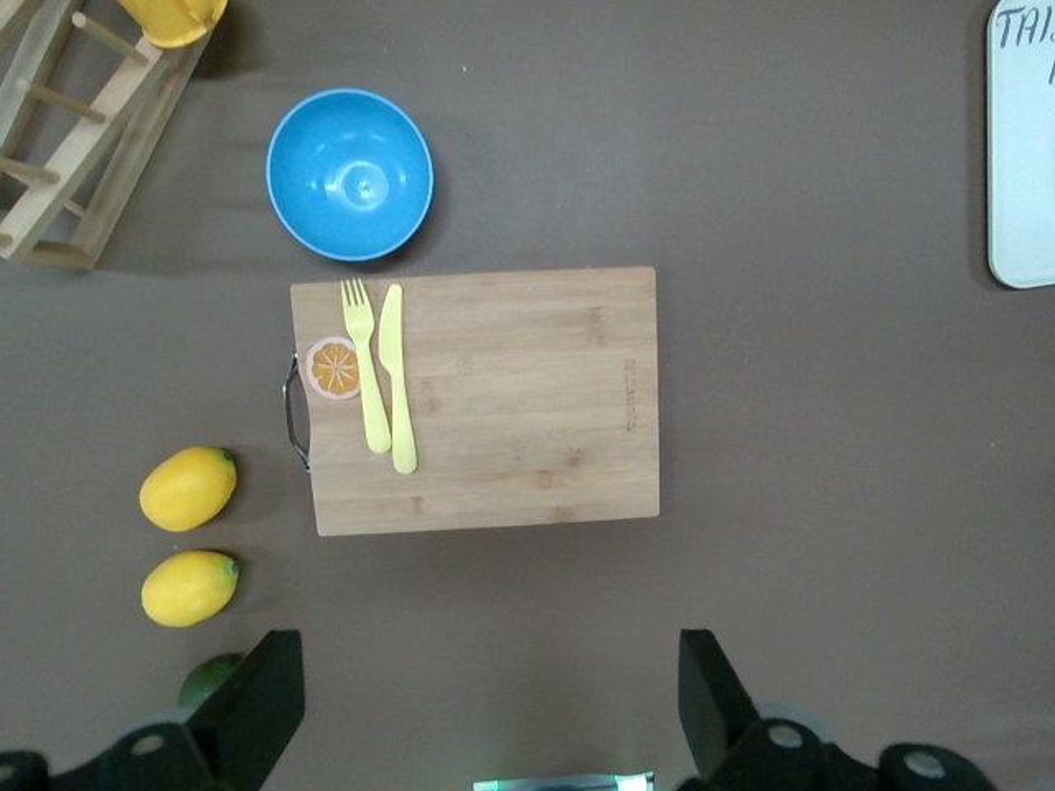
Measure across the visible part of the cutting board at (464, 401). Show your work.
Actual size ≈ 32.1 cm
Opposite edges: (308, 408), (657, 394)
Apparent size = √((657 - 308)² + (408 - 394)²) = 349 px
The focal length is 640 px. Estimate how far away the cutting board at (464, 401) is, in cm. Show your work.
Depth = focal length × actual size / apparent size = 640 × 32.1 / 349 = 58.9 cm
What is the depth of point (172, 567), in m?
0.571
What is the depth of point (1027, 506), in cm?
64.4
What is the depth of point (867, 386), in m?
0.617
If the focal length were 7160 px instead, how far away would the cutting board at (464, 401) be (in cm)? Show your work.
Depth = focal length × actual size / apparent size = 7160 × 32.1 / 349 = 658.6 cm
